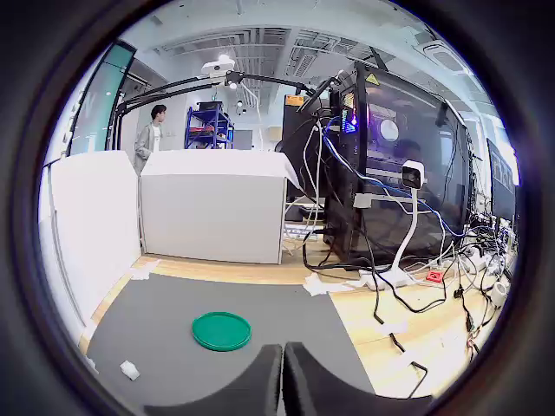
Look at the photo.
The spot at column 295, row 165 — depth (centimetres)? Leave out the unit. 63.5
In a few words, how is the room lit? Brightly lit indoors
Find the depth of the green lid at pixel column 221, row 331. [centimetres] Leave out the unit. 29.4
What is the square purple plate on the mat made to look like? The plate-like object on the mat is actually round and green, not square and purple.
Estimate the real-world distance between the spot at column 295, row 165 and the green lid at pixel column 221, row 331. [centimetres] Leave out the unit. 46.4
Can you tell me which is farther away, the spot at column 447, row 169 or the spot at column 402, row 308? spot at column 447, row 169
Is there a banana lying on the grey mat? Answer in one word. No
